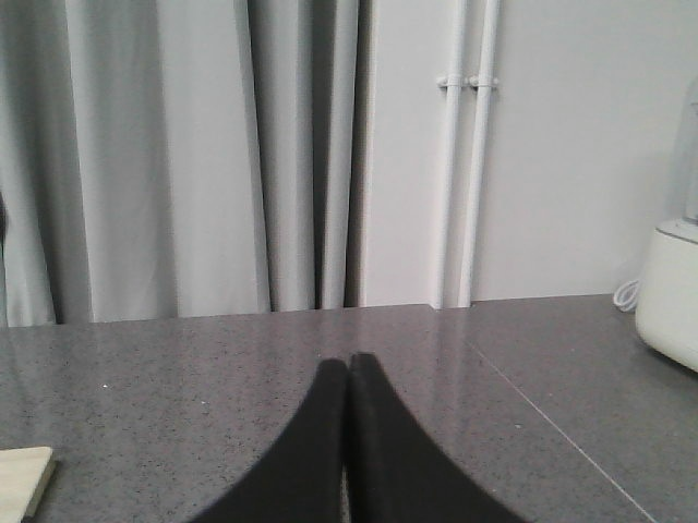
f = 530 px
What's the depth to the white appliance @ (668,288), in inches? 27.1 in or so.
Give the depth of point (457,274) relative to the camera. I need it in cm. Point (457,274) sits about 88.1 cm away.
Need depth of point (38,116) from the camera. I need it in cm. It's roughly 70.4 cm from the lens.
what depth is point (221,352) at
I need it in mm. Estimated at 689 mm.
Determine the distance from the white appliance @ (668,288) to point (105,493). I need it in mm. It comes to 670 mm.
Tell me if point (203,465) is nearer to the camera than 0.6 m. Yes.
